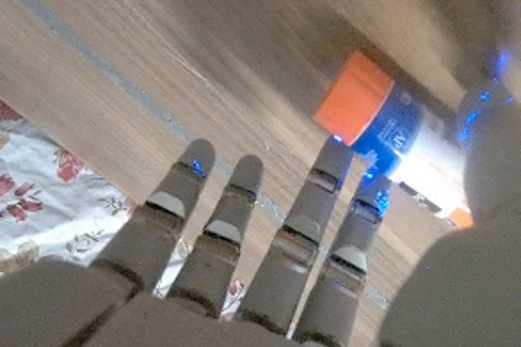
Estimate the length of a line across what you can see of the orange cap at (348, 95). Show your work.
Real size ≈ 1.6 cm
Edge pixels: (333, 86), (375, 112)
Size in pixels = sqrt((375 - 333)^2 + (112 - 86)^2) = 49 px
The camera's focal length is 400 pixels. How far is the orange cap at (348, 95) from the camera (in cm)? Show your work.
Distance = focal length * real size / size in pixels = 400 * 1.6 / 49 = 13.1 cm
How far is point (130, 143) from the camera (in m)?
0.332
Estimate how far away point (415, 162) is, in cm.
13.6
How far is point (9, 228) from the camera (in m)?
0.433
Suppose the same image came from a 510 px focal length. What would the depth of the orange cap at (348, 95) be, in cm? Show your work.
Distance = focal length * real size / size in pixels = 510 * 1.6 / 49 = 16.7 cm
